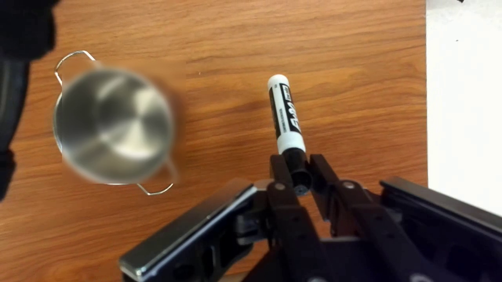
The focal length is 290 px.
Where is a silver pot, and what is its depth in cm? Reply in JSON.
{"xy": [114, 124], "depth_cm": 29.2}
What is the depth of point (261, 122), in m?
0.313
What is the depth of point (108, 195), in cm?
31.8
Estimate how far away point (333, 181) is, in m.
0.135
